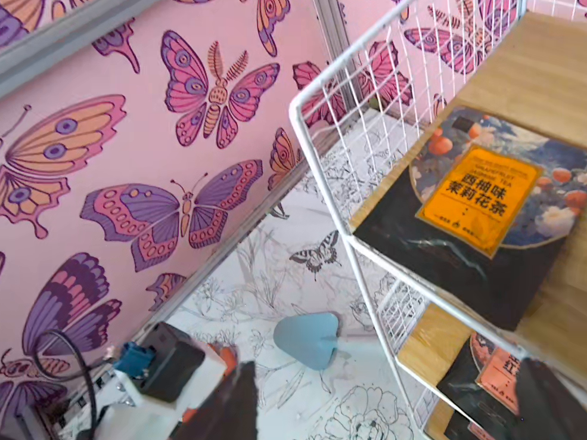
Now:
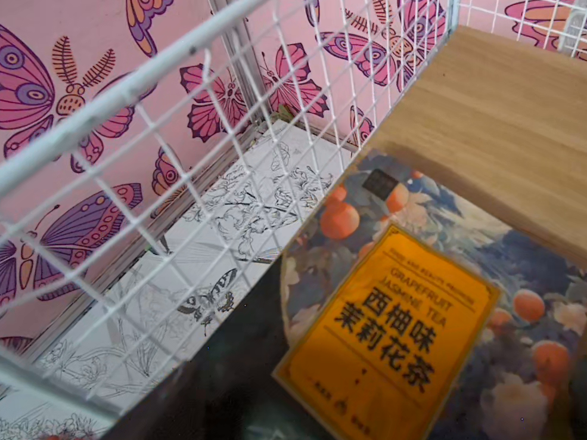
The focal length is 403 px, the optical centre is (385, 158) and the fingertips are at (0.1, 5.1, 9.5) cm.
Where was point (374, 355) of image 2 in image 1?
[471, 202]
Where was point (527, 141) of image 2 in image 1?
[568, 90]
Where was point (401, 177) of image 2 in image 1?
[476, 119]
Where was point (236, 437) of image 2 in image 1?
[399, 244]
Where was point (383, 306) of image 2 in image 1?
[473, 181]
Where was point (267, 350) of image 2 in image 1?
[409, 206]
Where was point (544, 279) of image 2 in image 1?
[571, 162]
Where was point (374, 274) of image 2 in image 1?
[466, 168]
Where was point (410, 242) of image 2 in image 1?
[485, 152]
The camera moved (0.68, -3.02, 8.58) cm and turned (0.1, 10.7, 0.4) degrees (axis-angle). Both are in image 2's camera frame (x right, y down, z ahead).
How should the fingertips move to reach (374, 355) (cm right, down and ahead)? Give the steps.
Match in image 1: (471, 202)
Lens distortion: small
Corrected for the turn = (471, 202) rotated by (-0.1, -10.7, -0.4) degrees = (395, 201)
Disparity in y = 201 - 355 = -154 px
Pixels from centre = 201 - 158 = 43 px
Depth = (focal length * move down - pixels from centre * move ahead) / disparity = (403 * (-3.02) - 43 * 8.58) / (-154) = (-1217.06 - 368.94) / (-154) = -1586 / (-154) = 10.3 cm
Right of the camera ≈ -0.3 cm
Down from the camera ≈ 4.7 cm
Offset = (right, down, depth) - fingertips = (-0.3, 4.7, 10.3) - (0.1, 5.1, 9.5) = (-0.4, -0.4, 0.8) cm
Between the fingers? maybe
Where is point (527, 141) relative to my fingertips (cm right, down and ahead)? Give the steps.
Match in image 1: (568, 90)
Lens distortion: small, but non-square pixels can throw off triangulation
Depth ≈ 15.1 cm
Right of the camera = (x - centre x) * depth / focal length = (527 - 385) * 15.1 / 403 = 5.3 cm
Down from the camera = (y - centre y) * depth / focal length = (141 - 158) * 15.1 / 403 = -0.6 cm
Offset = (right, down, depth) - fingertips = (5.3, -0.6, 15.1) - (0.1, 5.1, 9.5) = (5.2, -5.7, 5.6) cm
Between the fingers? no
